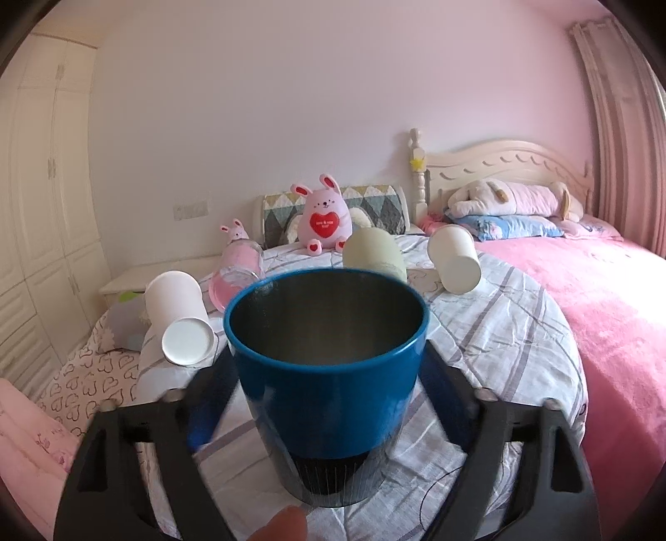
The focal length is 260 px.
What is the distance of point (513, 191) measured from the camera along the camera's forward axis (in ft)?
3.470

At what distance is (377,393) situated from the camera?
0.059 metres

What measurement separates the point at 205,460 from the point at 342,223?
457 mm

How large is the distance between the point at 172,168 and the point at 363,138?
1124 millimetres

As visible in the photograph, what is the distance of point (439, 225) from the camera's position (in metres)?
1.208

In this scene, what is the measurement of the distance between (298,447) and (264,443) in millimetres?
24

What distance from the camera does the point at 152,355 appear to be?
0.216m

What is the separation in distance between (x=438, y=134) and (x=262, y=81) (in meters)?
1.004

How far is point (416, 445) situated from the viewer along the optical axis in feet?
0.395

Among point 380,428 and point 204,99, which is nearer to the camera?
point 380,428

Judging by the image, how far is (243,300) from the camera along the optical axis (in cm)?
8.8

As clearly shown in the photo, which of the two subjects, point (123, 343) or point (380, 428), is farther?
point (123, 343)

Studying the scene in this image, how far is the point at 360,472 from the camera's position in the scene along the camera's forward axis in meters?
0.075

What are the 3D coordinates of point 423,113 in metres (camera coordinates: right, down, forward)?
(0.521, -0.868, 1.127)

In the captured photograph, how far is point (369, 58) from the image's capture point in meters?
1.004

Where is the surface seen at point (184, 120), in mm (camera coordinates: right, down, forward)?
(-843, -907, 1141)

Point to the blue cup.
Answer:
[329,362]

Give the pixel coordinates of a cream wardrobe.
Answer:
[38,208]

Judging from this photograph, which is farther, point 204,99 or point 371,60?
point 204,99
